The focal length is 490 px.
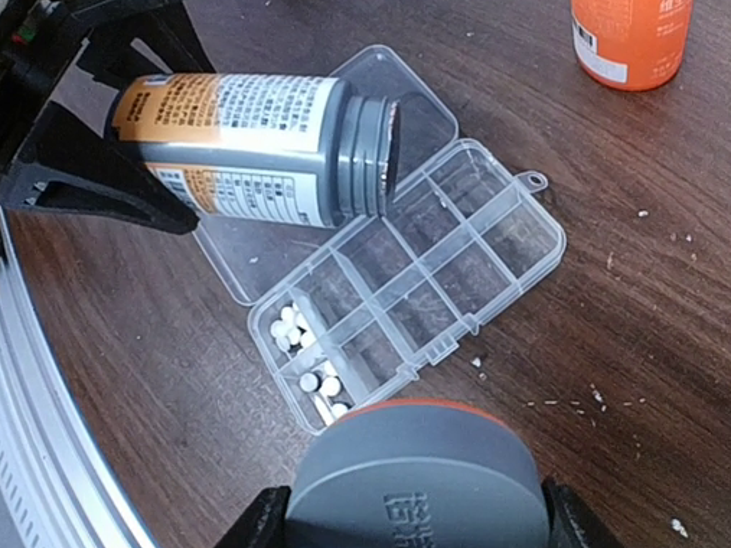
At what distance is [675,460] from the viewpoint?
0.145 metres

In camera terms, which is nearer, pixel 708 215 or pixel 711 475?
pixel 711 475

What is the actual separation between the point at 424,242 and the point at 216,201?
0.284 feet

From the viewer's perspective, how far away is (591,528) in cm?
7.0

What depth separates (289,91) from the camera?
0.147 metres

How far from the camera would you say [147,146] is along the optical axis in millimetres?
150

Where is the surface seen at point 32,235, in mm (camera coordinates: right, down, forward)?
(-285, -29, 351)

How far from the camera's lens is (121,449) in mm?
247

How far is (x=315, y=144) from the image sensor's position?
0.142m

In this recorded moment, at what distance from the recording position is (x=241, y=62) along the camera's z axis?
0.295m

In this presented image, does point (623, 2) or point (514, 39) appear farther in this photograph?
point (514, 39)

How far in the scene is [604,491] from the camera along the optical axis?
0.501 feet

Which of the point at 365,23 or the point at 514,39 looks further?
the point at 365,23

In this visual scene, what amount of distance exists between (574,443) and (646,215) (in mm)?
94

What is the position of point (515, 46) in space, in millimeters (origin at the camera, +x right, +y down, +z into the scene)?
(73, -113, 218)

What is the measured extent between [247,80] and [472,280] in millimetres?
113

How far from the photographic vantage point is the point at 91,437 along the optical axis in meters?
0.259

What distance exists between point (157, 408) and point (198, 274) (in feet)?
0.251

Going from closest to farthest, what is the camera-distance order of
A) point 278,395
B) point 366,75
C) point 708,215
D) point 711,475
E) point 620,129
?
point 711,475
point 708,215
point 620,129
point 278,395
point 366,75

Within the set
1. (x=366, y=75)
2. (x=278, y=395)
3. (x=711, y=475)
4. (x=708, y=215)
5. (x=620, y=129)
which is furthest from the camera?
(x=366, y=75)

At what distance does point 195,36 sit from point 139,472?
22.1 cm

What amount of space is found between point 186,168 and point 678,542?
0.219 meters

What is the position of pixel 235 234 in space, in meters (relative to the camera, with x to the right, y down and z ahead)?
(-0.068, -0.020, 0.251)
